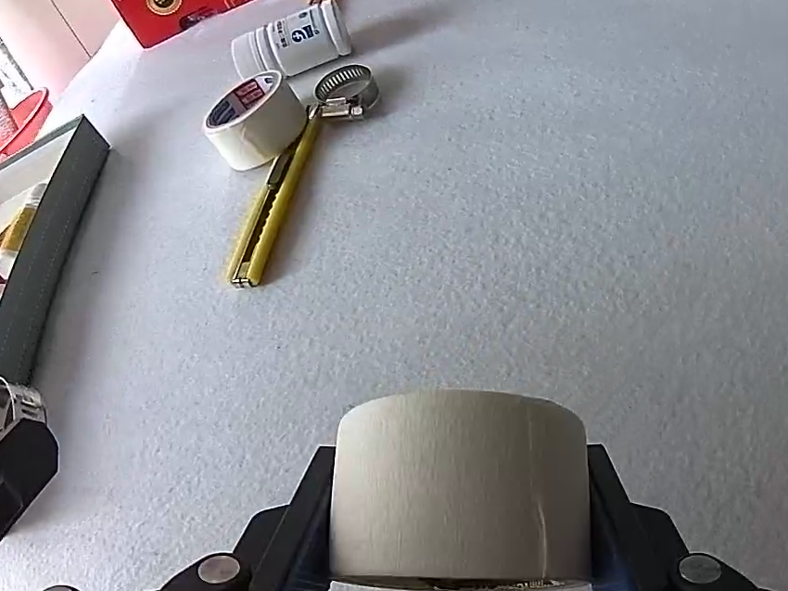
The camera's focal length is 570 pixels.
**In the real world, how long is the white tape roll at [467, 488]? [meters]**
~0.043 metres.

